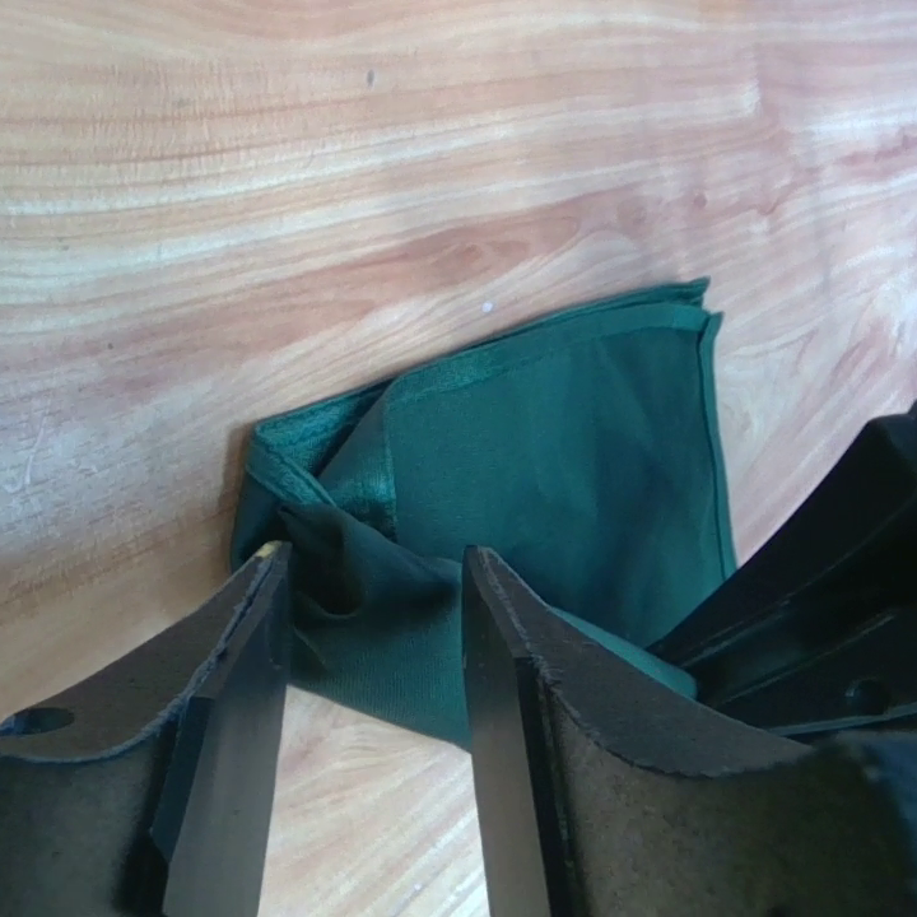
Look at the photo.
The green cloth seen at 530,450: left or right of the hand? right
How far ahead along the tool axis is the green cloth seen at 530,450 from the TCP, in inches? 2.9
